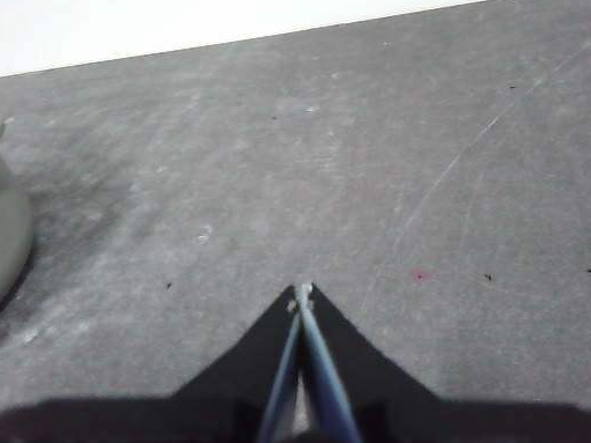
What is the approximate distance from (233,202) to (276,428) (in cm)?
31.7

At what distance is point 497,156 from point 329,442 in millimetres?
340

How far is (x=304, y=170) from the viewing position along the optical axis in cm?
42.0

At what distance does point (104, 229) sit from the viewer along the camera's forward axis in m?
0.410

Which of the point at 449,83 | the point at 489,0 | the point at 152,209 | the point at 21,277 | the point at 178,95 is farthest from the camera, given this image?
the point at 489,0

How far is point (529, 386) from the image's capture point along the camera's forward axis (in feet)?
0.765

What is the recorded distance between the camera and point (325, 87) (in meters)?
0.552

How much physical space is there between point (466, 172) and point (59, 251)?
306mm

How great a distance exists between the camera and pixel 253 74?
631 millimetres

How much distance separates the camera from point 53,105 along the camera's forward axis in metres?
0.678

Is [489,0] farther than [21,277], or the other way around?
[489,0]

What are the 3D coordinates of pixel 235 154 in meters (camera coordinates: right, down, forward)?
(-0.054, -0.061, 0.468)

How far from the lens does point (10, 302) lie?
14.11 inches

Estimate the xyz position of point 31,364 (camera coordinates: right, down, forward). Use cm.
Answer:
(-15.1, 8.2, 30.7)

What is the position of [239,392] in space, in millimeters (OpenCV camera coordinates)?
(-8, 26, 81)

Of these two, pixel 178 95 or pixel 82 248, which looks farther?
pixel 178 95

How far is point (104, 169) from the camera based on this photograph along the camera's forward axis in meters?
0.496

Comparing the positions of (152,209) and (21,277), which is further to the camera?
(152,209)

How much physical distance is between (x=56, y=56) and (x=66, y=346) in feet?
2.192

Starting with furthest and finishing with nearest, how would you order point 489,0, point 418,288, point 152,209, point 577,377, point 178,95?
1. point 489,0
2. point 178,95
3. point 152,209
4. point 418,288
5. point 577,377

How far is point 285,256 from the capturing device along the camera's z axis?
1.114 ft

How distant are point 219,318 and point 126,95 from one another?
0.446 metres

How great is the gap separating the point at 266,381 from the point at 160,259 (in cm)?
29.3
